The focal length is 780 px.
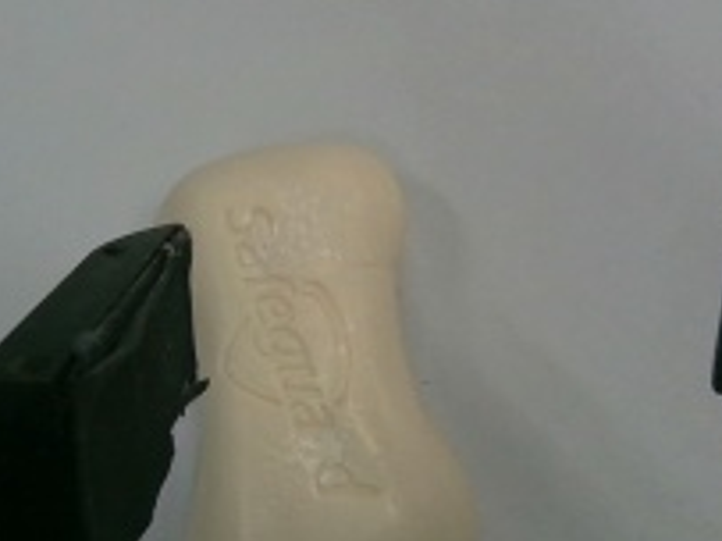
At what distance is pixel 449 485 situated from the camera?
13.3 cm

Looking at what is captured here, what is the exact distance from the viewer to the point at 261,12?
0.201 m

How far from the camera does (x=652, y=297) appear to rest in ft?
0.561

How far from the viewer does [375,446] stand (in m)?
0.132

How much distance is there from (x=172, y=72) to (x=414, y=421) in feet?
0.368

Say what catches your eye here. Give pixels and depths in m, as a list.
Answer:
- cream soap bar (325, 400): 0.134 m

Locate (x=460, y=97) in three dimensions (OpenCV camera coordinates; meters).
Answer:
(0.025, -0.043, 0.190)

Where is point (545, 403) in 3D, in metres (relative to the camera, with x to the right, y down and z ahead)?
(0.039, 0.028, 0.164)

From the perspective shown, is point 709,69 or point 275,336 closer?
point 275,336

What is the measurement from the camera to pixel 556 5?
0.198 metres

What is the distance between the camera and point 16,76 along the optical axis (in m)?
0.197

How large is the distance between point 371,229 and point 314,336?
2.5cm

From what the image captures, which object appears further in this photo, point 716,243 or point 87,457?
point 716,243

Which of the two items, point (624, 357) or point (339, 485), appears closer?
point (339, 485)

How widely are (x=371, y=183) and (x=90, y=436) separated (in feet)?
0.311

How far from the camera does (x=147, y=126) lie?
0.191 metres

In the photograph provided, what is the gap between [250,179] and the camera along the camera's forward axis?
0.151 metres
